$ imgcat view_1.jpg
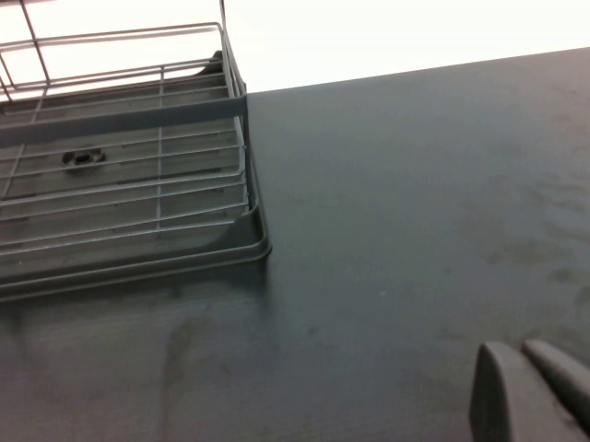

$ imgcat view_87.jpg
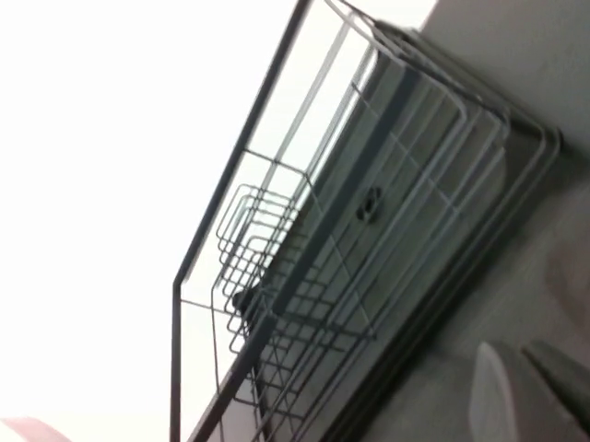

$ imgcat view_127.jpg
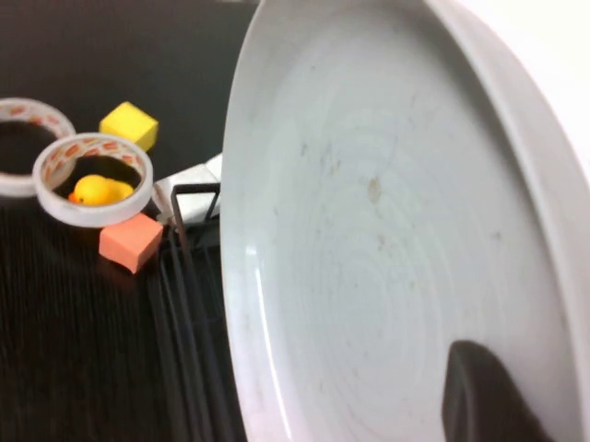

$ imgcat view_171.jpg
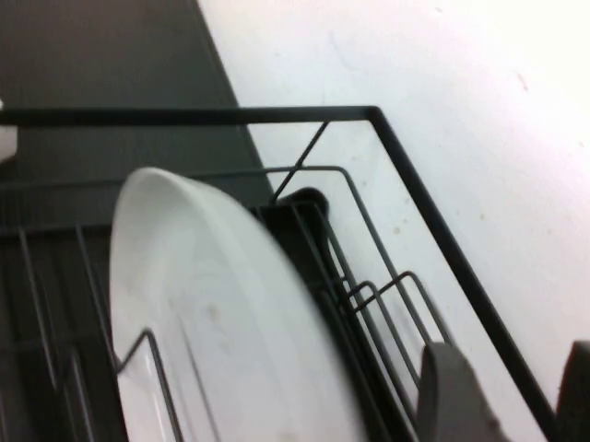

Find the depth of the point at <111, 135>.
401 millimeters.

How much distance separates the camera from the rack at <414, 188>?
336 millimeters.

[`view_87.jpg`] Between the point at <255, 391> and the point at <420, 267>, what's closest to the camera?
The point at <420, 267>.

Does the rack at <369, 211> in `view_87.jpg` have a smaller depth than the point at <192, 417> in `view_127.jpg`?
No.

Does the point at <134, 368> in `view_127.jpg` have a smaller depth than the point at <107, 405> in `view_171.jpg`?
No.

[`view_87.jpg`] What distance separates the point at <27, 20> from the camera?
549 millimeters.

